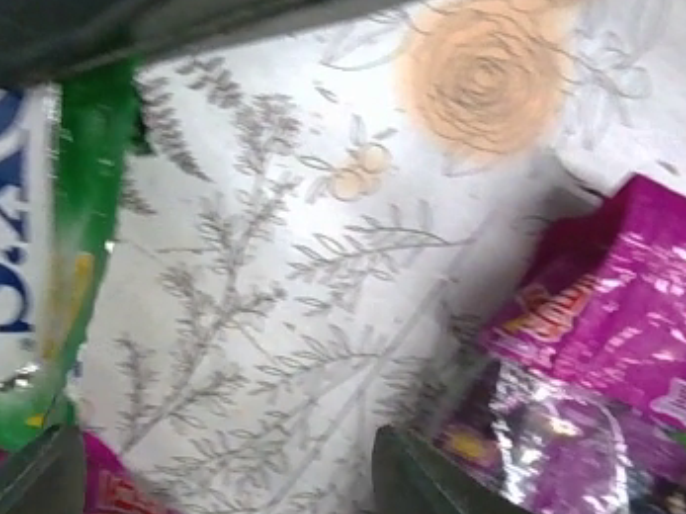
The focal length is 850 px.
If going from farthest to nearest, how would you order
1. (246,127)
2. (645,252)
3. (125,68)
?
(246,127) > (645,252) > (125,68)

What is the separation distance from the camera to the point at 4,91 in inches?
5.90

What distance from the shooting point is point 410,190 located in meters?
0.247

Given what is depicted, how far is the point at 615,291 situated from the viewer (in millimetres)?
209

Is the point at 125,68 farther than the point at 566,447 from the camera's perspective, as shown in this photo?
No

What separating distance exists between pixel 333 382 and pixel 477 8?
0.367ft

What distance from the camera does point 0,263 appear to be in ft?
0.498

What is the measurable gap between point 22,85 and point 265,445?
0.138 meters

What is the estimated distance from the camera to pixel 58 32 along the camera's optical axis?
0.135 meters

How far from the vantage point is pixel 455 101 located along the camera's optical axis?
0.810ft

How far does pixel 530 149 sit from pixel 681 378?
0.250 feet

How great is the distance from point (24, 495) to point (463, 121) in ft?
0.581

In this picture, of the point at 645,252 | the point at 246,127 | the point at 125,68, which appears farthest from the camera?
the point at 246,127

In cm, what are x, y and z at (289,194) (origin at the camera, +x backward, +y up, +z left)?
(-24.3, 1.7, 1.6)

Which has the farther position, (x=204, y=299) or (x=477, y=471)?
(x=204, y=299)

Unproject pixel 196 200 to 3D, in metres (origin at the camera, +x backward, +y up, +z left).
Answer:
(-0.240, 0.016, 0.042)

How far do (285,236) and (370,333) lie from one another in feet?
0.123

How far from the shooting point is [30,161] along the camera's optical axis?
148mm

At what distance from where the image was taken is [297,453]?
250mm

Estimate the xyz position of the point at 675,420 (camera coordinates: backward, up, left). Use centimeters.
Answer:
(-21.5, -4.0, -8.0)

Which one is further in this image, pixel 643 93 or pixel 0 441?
pixel 643 93

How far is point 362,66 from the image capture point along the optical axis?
243mm

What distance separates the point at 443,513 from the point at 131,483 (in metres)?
0.156
